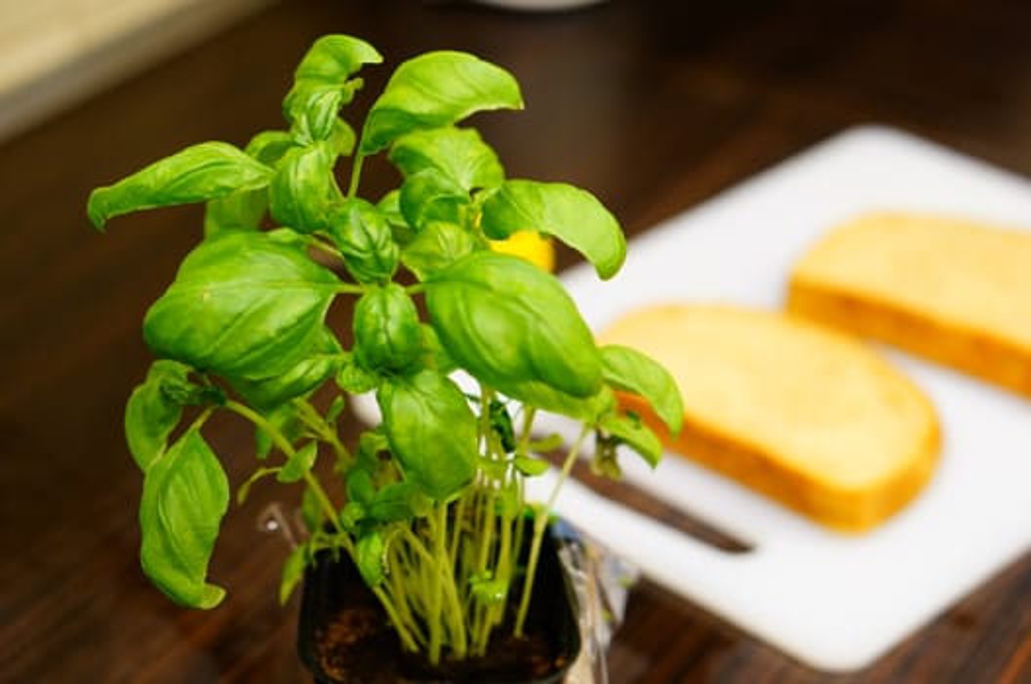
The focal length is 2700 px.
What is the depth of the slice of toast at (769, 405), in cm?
117.9
